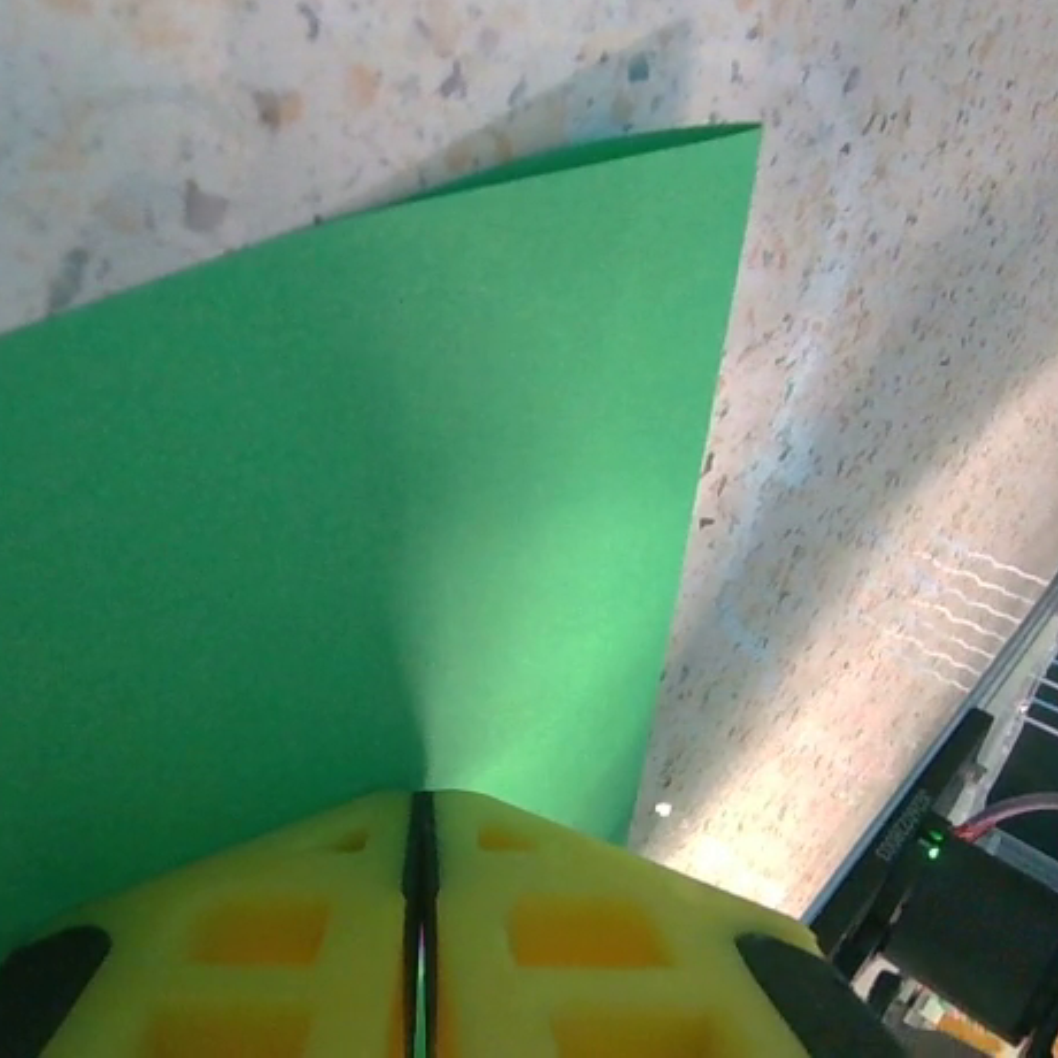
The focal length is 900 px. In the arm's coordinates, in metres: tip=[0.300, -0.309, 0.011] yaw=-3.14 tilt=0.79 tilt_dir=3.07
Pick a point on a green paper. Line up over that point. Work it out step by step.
Green paper: at (286, 530)
Where the gripper would land: (407, 824)
Error right in the picture ≈ -0.013 m
Error up in the picture ≈ 0.043 m
Picture right, in the arm's axes = (cos(yaw), sin(yaw)) = (cos(-3.14), sin(-3.14)) = (-1.000, -0.002)
Picture up, in the arm's axes = (-sin(yaw), cos(yaw)) = (0.002, -1.000)
Move = error right × picture right + error up × picture up = -0.013 × (-1.000, -0.002) + 0.043 × (0.002, -1.000) = (0.013, -0.043) m
New position = tip + move = (0.300, -0.309) + (0.013, -0.043) = (0.313, -0.352) m
Distance to move = √(0.013² + (-0.043)²) = 0.045 m
Lined up already (within 0.02 m)? 0.045 ≥ 0.02, so no
